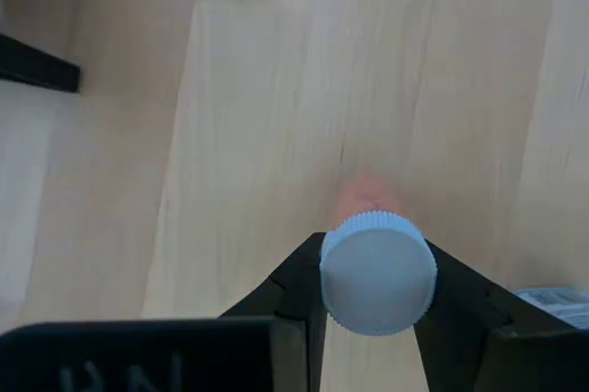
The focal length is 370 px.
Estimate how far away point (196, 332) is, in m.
0.035
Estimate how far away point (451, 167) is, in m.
0.146
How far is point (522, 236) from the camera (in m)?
0.147
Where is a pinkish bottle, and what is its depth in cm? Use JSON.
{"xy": [377, 280], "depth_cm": 7.9}
